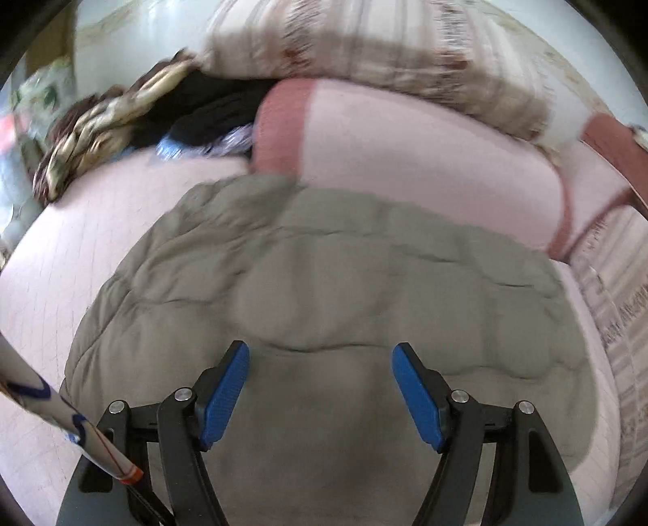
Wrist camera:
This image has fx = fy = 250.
The actual distance between pixel [244, 471] and pixel [406, 457] is close to 8.0 centimeters.
The distance between the lens and pixel [297, 187] is 23.7 centimeters.
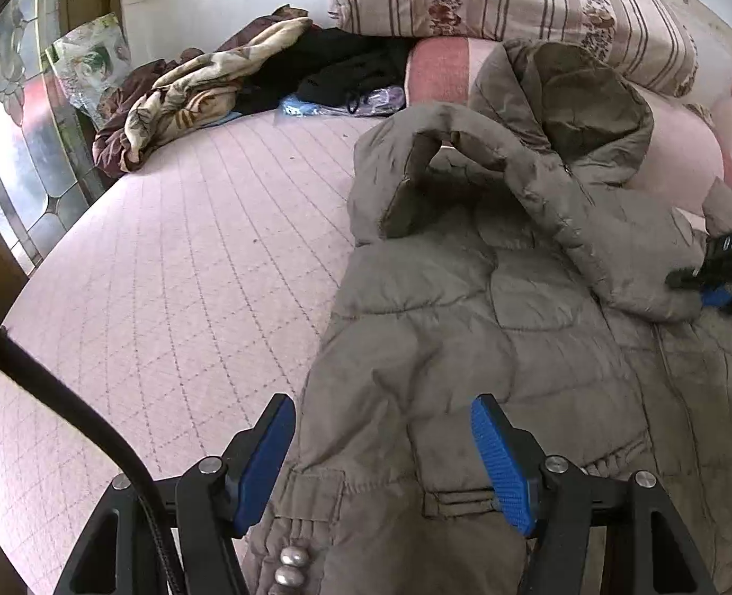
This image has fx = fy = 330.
The actual distance between pixel [300, 102] and pixel [403, 436] is close to 60.3 centimeters.
The distance between the lens and pixel [210, 330] is 22.6 centimeters.
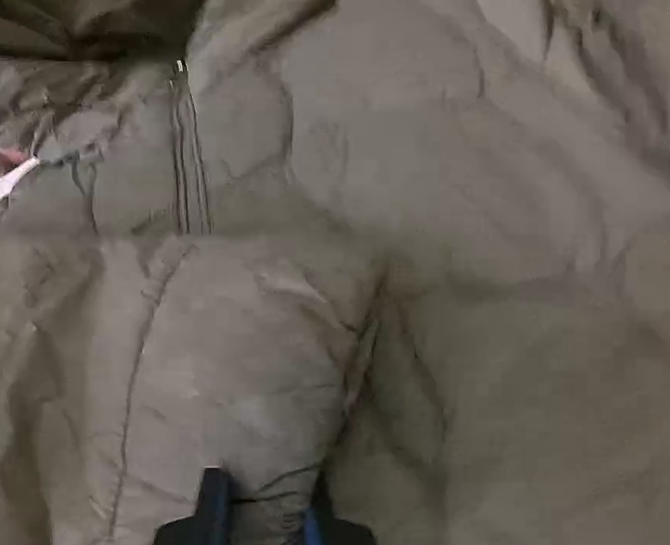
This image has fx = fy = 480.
The actual distance between pixel [542, 128] and pixel [10, 158] is close to 46.4 centimeters.
The distance between the lens and pixel [128, 87] is 27.7 centimeters.
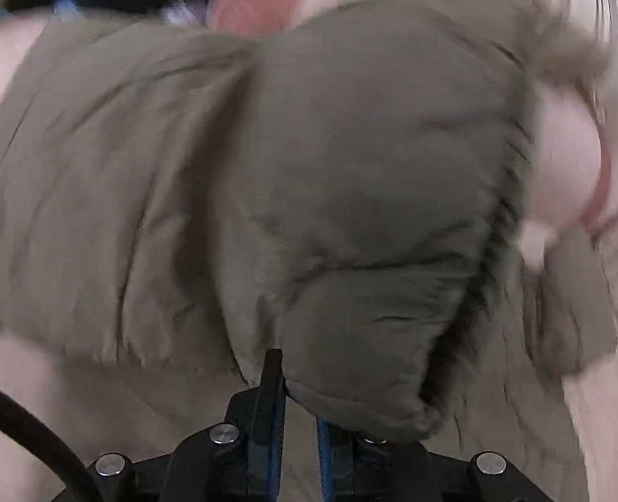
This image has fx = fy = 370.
The actual distance between pixel [576, 311] and pixel [290, 495] is close to 36.4 centimeters.
The distance between the lens and pixel [572, 144] is 52.9 centimeters.
